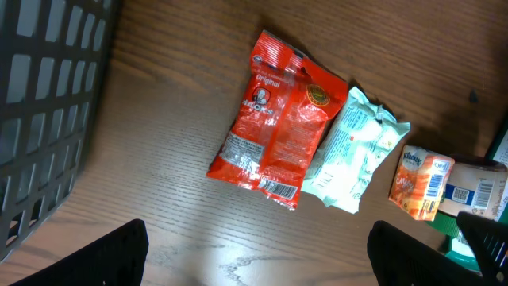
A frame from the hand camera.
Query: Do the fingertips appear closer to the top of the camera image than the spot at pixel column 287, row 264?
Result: Yes.
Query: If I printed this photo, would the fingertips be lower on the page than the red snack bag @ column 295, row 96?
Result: Yes.
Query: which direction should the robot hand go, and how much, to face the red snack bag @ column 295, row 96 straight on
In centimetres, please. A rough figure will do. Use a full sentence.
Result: The lateral and vertical move bringing the gripper in line with the red snack bag is 4cm to the right and 0cm up.
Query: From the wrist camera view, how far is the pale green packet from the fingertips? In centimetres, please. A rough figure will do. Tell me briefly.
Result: Distance from the fingertips to the pale green packet: 23cm.
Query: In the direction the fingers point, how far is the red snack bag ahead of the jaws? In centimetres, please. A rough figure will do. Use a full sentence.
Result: Along the tool axis, the red snack bag sits beyond the tool tip by 18cm.
